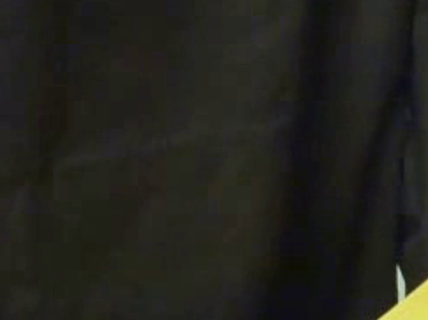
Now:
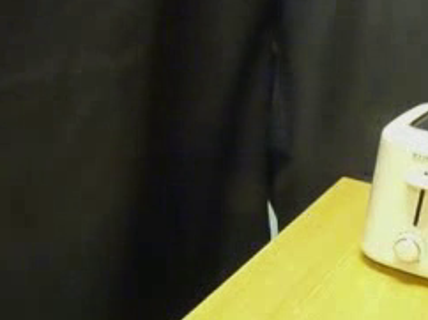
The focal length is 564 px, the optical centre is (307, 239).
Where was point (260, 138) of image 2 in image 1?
[392, 204]
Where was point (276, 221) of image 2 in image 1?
[404, 285]
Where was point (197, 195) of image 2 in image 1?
[332, 254]
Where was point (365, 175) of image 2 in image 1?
out of view
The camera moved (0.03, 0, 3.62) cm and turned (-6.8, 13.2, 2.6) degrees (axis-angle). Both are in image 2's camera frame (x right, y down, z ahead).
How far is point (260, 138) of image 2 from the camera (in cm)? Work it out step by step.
In image 1: (392, 204)
Lens distortion: too large to triangulate
Depth by eye ~ 85.6 cm
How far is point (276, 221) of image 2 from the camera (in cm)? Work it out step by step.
In image 1: (404, 285)
Lens distortion: too large to triangulate
Depth by eye ~ 93.3 cm
